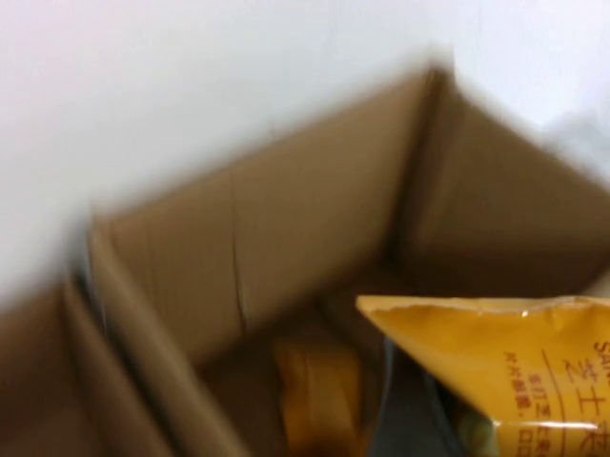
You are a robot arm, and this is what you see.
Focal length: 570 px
How far is pixel (x=184, y=322) away from pixel (x=159, y=33)? [inches] Answer in JSON.
Answer: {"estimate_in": 7.1}
Pixel (x=184, y=322) or pixel (x=162, y=108): which one is nearer the camera? Answer in JSON.
Answer: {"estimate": "pixel (x=162, y=108)"}
am i right that pixel (x=255, y=26) is further from camera than pixel (x=441, y=278)
Answer in JSON.
Answer: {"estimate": false}
Tell me how far into the scene pixel (x=510, y=68) sits, measured from the camera. [inches] Answer in JSON.
Answer: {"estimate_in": 19.6}
Please compare pixel (x=511, y=68) and pixel (x=159, y=33) and say which is nearer to the camera. Answer in JSON.
Answer: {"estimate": "pixel (x=159, y=33)"}
For the log: distance between pixel (x=510, y=68) and pixel (x=441, y=278)? [inches] Answer in JSON.
Answer: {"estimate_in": 7.6}
How far is pixel (x=162, y=108) located from pixel (x=511, y=68)? [inches] Answer in JSON.
Answer: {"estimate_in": 13.1}
